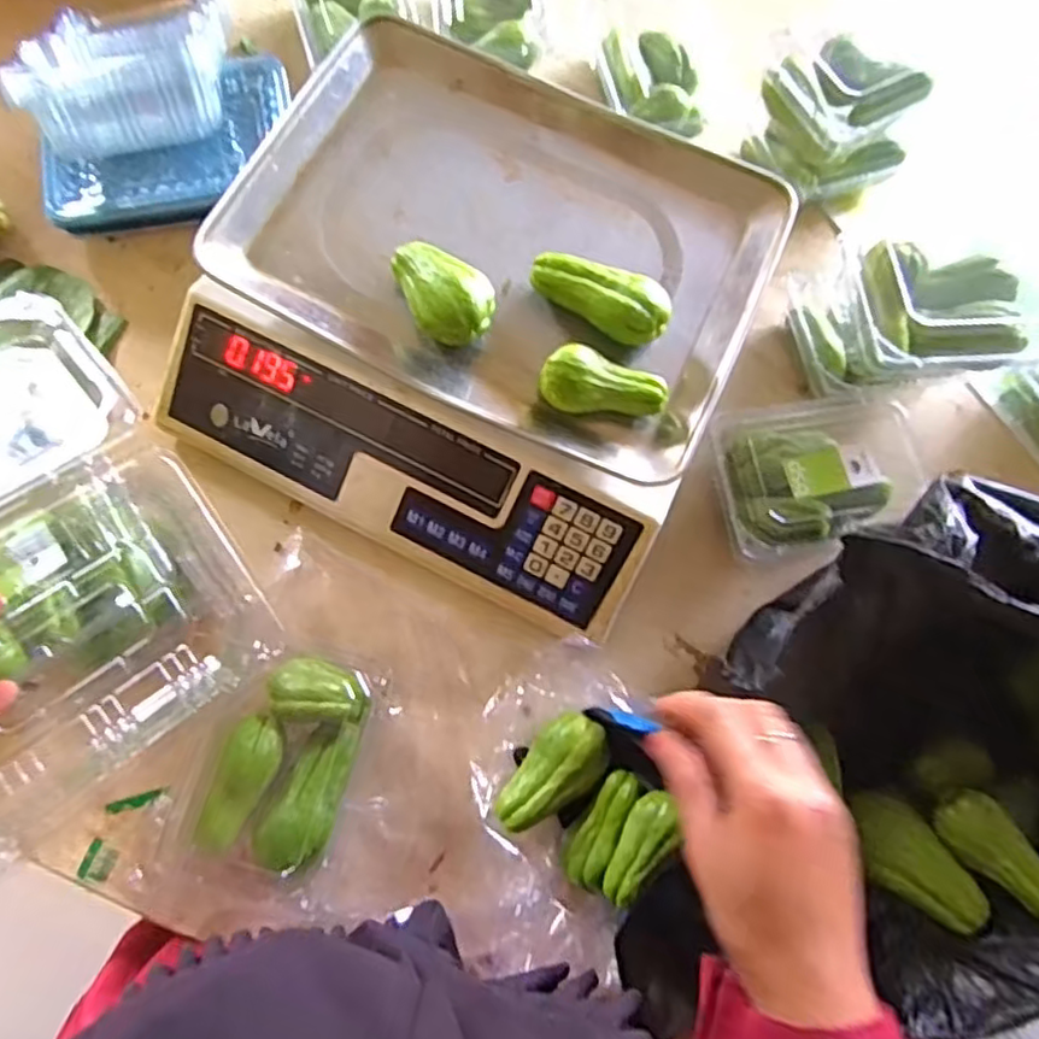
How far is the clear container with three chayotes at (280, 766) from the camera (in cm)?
45.3
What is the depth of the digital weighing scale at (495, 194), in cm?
51.4
